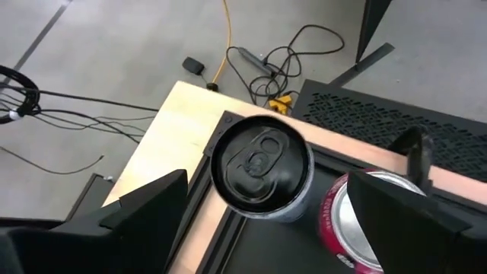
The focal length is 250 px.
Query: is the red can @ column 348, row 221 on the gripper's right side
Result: Yes.
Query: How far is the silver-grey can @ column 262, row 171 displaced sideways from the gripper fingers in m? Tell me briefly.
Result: Just about 0.001m to the left.
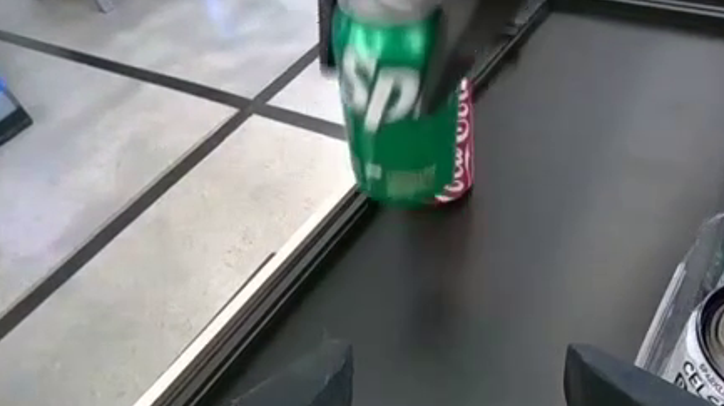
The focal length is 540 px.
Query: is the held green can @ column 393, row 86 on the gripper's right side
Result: No.
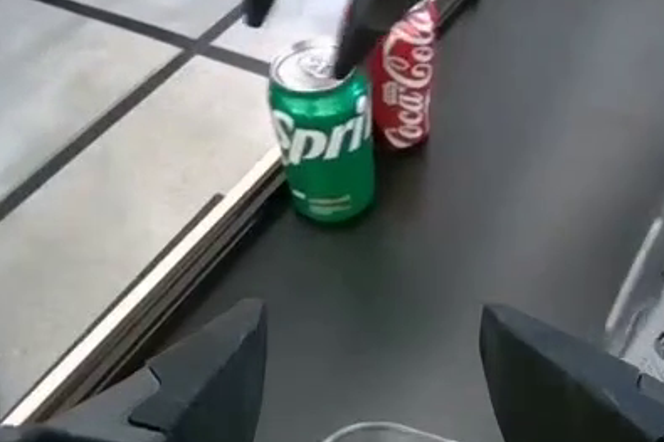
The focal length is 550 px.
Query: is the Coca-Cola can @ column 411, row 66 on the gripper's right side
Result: Yes.
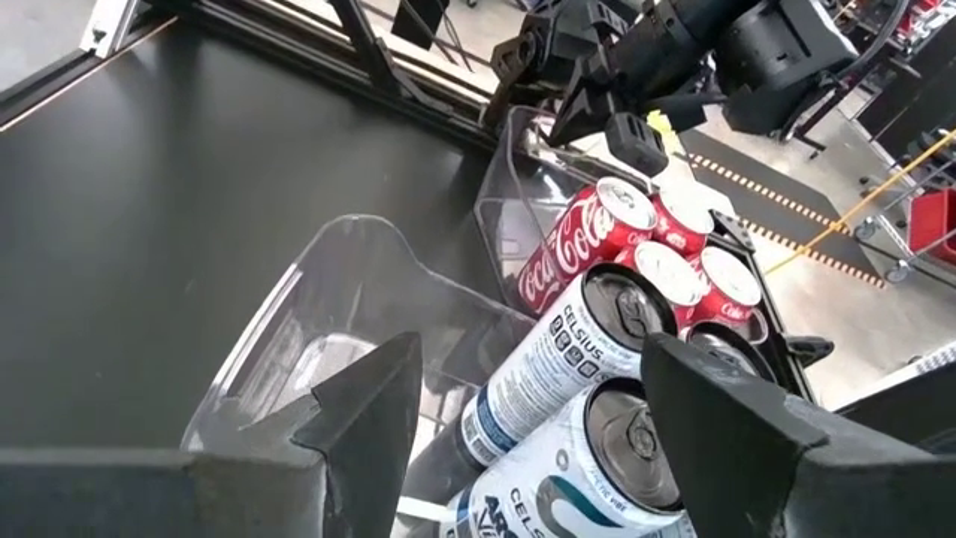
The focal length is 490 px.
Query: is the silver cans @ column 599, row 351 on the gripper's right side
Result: Yes.
